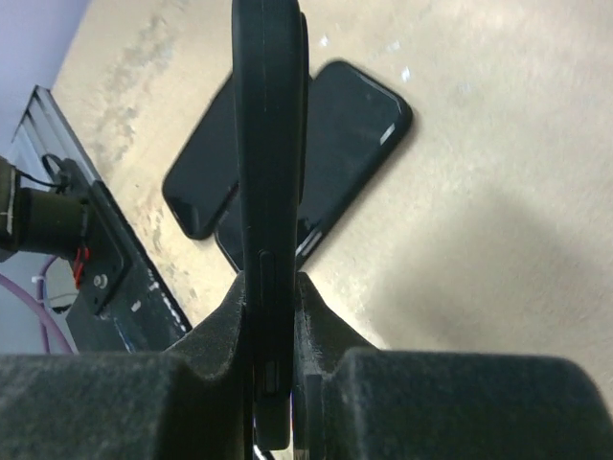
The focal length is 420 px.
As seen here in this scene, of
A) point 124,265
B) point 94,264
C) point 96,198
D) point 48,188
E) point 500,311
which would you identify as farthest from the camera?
point 48,188

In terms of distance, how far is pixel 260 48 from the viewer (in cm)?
7.1

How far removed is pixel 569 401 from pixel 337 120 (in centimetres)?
23.5

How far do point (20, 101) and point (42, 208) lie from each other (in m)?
0.31

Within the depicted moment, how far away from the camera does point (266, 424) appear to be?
11.2 cm

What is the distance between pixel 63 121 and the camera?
51.6cm

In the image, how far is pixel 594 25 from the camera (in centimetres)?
19.5

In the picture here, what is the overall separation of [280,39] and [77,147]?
49.4cm

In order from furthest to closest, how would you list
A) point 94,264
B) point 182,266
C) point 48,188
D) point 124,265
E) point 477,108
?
point 48,188 → point 94,264 → point 124,265 → point 182,266 → point 477,108

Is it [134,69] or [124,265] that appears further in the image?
[134,69]

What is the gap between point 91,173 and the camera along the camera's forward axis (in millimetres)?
448

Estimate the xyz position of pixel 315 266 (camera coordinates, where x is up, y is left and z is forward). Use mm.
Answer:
(-23, -5, 260)

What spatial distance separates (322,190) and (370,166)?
0.107 ft

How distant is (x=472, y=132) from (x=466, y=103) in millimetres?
16

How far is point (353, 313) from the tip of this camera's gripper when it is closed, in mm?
103

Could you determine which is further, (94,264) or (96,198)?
(96,198)

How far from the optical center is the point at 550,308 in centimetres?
18.7

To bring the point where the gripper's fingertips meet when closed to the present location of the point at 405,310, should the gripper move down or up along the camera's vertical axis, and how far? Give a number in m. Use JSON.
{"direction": "down", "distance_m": 0.025}

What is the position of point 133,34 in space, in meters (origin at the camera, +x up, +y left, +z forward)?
(0.214, 0.190, 0.444)

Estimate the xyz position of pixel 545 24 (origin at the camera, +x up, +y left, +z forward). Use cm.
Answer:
(9.8, -11.4, 20.7)

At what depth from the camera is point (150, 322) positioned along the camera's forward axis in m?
0.34

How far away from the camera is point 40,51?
0.55 m

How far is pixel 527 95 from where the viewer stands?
206 mm

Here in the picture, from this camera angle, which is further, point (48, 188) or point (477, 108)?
point (48, 188)

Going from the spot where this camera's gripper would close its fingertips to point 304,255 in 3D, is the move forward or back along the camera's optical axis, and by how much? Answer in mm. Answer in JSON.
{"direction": "forward", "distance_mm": 109}

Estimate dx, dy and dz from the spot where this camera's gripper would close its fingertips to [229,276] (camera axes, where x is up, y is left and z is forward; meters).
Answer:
(-0.016, 0.045, 0.152)

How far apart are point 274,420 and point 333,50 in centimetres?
24.0
